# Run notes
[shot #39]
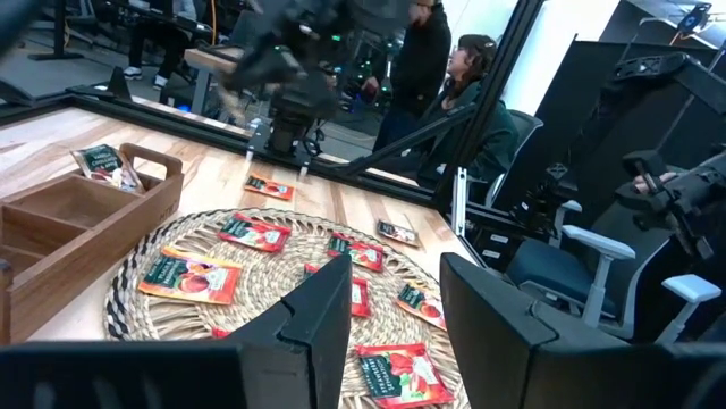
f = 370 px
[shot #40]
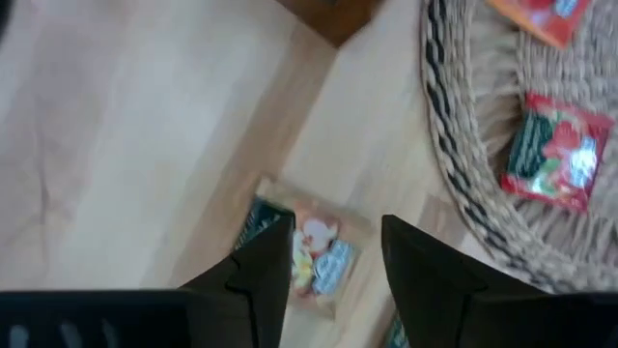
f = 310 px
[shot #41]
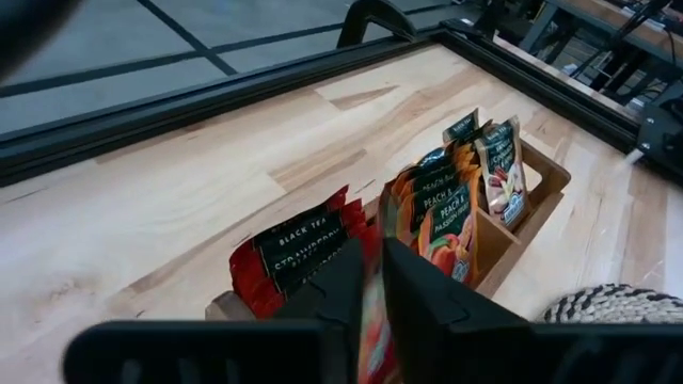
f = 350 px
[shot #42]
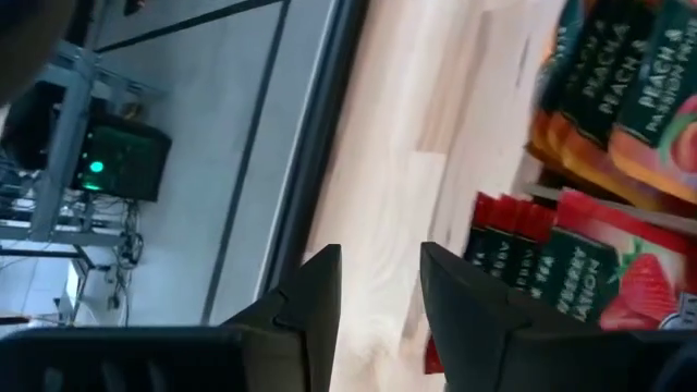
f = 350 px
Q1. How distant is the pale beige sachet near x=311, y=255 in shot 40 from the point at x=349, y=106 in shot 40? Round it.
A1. About 9 centimetres.

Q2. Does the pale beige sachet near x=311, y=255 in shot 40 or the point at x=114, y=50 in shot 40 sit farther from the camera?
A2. That's the pale beige sachet near x=311, y=255 in shot 40.

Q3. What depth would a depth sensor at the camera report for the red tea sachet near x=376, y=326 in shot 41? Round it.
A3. I'd say 13 centimetres.

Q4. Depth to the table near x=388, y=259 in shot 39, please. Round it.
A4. Around 52 centimetres.

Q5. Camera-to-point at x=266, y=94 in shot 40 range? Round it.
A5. I'd estimate 17 centimetres.

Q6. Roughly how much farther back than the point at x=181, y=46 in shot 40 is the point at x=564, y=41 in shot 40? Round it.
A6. Depth difference is 3 centimetres.

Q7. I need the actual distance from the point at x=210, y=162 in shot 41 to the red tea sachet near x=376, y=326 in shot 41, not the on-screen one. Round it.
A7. Around 17 centimetres.

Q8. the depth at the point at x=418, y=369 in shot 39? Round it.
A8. It's about 33 centimetres away.

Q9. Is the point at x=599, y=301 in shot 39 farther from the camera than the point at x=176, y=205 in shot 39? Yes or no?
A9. Yes.

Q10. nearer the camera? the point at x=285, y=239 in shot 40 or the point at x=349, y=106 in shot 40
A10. It's the point at x=285, y=239 in shot 40.

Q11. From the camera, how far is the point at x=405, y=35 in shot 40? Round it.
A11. Roughly 18 centimetres.

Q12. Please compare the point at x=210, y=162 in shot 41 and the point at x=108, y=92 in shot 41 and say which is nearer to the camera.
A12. That's the point at x=210, y=162 in shot 41.

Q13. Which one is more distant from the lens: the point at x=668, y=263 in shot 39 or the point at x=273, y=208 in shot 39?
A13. The point at x=668, y=263 in shot 39 is more distant.

